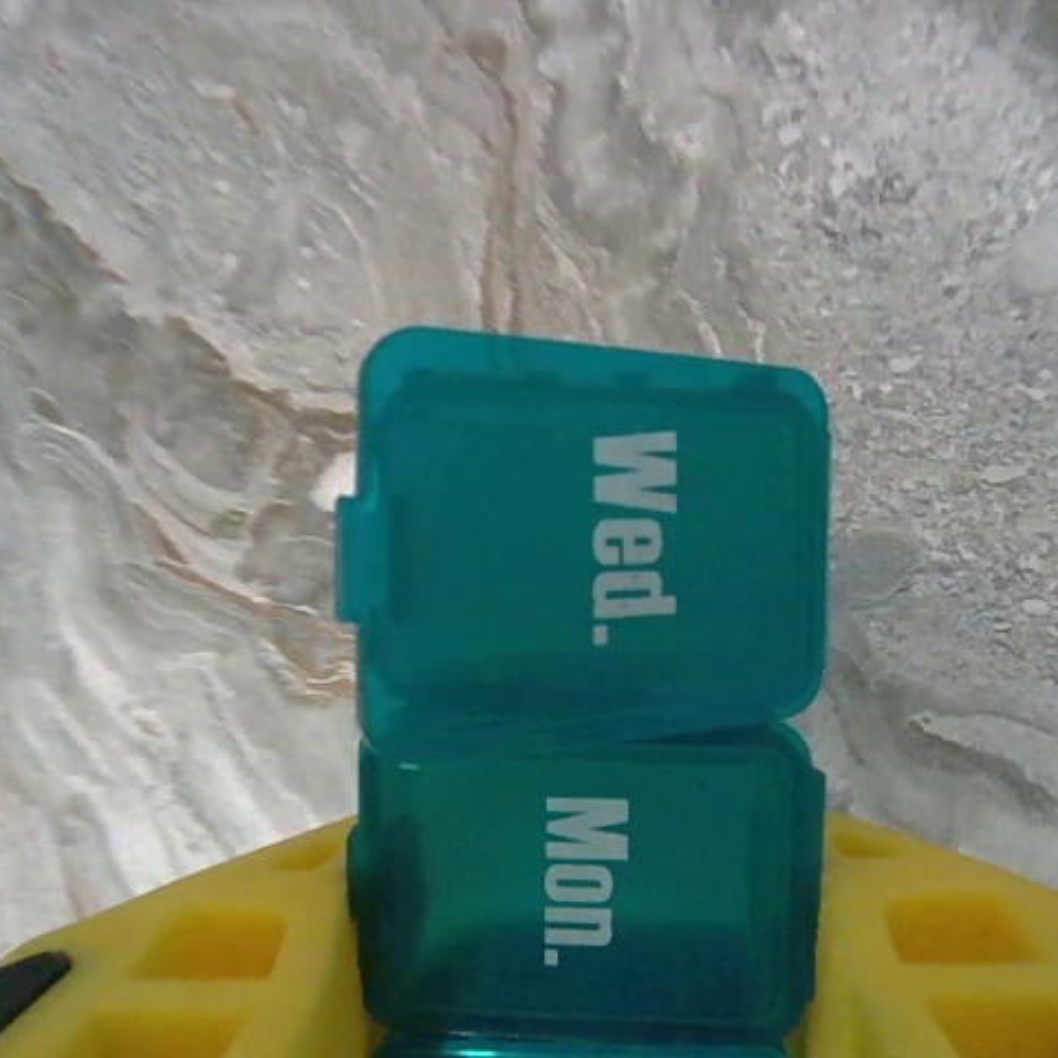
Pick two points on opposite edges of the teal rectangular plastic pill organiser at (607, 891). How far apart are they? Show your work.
Physical span ≈ 4.0 cm
Edge pixels: (349, 884), (818, 884)
Apparent span = 818 - 349 = 469 px
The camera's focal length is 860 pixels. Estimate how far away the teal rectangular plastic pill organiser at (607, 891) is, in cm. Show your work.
Distance from the camera = focal length * physical span / apparent span = 860 * 4.0 / 469 = 7.3 cm
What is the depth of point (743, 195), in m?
0.150
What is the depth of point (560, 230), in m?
0.162
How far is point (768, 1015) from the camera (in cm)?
7.1
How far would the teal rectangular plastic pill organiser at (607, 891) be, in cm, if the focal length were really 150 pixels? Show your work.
Distance from the camera = focal length * physical span / apparent span = 150 * 4.0 / 469 = 1.3 cm
